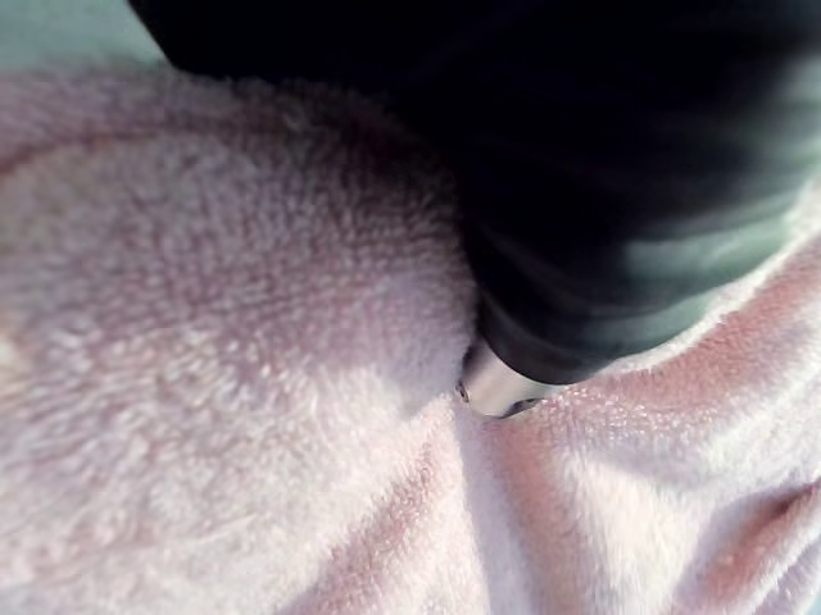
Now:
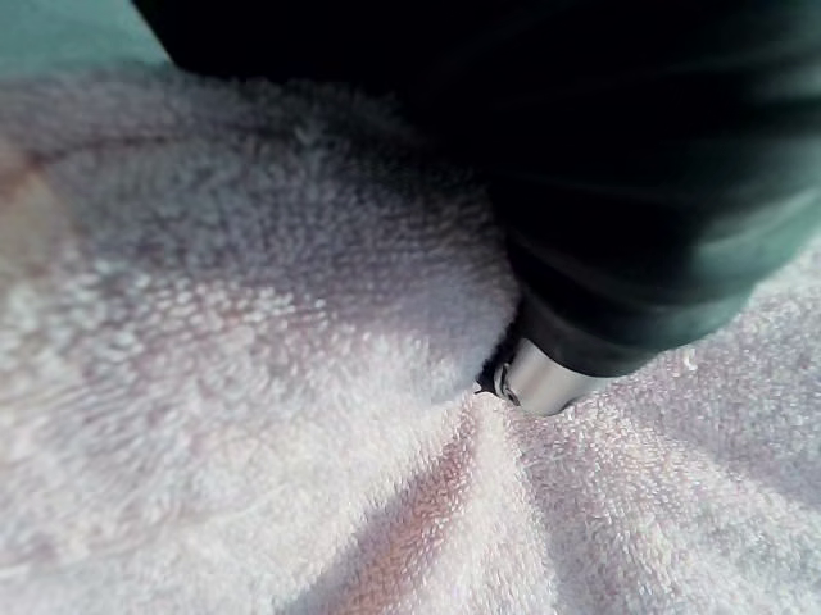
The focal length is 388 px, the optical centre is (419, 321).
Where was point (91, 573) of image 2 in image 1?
out of view
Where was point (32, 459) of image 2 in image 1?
out of view
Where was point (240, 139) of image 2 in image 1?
moved
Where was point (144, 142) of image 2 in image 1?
moved
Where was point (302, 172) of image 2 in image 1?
moved
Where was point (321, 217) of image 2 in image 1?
moved
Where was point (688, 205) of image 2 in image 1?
on the gripper
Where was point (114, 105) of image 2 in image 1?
moved
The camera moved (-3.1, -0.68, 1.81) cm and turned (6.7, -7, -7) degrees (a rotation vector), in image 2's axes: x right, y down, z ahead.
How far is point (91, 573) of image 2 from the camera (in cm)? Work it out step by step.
Same point in image 1: out of view, so can't triangulate
Depth by eye ≈ 7.3 cm
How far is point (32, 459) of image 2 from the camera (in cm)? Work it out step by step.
Same point in image 1: out of view, so can't triangulate
Depth by eye ≈ 6.3 cm
